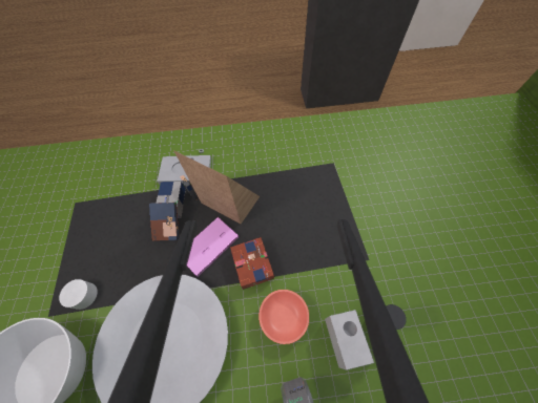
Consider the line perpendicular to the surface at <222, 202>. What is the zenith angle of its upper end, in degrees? approximately 90°
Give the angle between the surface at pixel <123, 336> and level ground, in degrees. approximately 22°
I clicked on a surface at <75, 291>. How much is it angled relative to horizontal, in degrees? approximately 0°
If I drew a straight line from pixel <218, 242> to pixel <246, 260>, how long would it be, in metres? approximately 0.072m
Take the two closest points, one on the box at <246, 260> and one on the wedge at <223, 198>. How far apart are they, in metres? approximately 0.050m
